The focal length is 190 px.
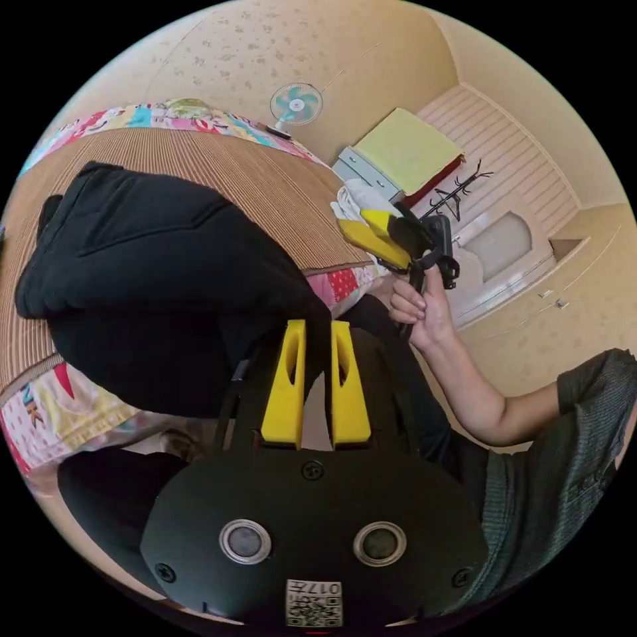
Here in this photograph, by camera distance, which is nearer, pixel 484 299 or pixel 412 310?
pixel 412 310

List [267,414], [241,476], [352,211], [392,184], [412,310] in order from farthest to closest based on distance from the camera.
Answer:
[392,184] → [352,211] → [412,310] → [267,414] → [241,476]

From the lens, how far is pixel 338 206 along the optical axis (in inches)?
23.25

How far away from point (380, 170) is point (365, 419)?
7.100 ft

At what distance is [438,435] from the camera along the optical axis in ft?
0.880

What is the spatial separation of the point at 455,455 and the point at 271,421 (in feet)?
1.143

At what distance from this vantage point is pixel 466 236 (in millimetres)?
1508

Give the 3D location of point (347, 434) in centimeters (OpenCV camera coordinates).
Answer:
(0.9, 4.0, 6.1)

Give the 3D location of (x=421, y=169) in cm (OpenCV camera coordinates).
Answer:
(98.4, -152.6, 129.4)

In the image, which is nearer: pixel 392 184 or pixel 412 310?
pixel 412 310

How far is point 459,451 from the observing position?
0.735ft

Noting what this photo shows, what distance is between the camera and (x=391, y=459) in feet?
0.156

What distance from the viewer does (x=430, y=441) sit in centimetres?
26.2

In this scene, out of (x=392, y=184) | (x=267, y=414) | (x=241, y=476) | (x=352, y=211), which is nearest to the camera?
(x=241, y=476)

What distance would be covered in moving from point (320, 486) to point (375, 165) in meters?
2.272

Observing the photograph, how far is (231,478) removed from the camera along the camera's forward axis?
0.041 m

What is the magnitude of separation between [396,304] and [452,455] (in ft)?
0.922

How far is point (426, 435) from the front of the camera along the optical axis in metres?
0.271

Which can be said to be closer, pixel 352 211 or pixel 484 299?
pixel 352 211

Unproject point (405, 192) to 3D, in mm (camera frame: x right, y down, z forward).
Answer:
(827, -1297, 1456)

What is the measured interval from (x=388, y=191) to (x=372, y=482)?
6.804 ft

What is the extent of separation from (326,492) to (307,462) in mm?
11

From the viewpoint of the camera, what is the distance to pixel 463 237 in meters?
1.532
